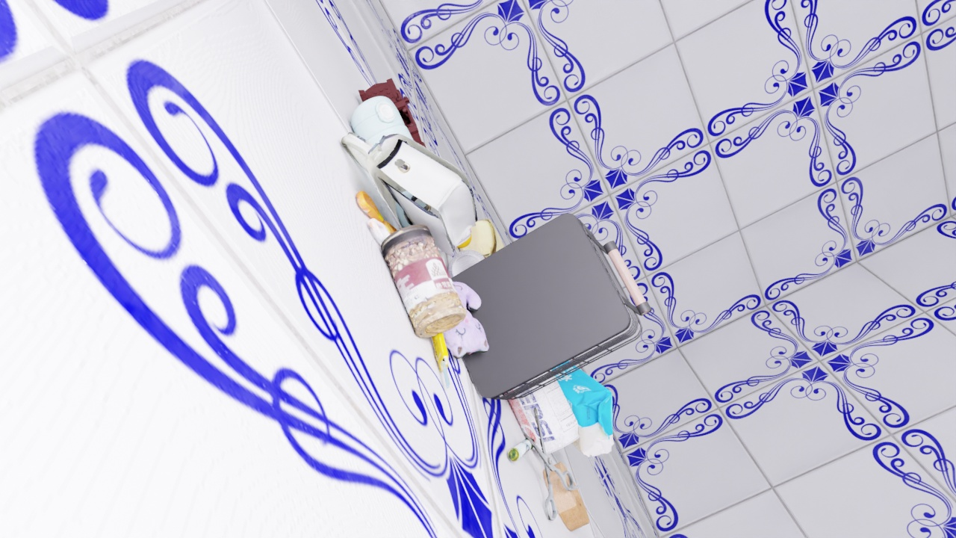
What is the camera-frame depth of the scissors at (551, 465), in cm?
91.8
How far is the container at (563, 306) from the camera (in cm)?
88.9
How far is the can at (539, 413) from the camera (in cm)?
101.3
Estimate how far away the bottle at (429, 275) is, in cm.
71.1
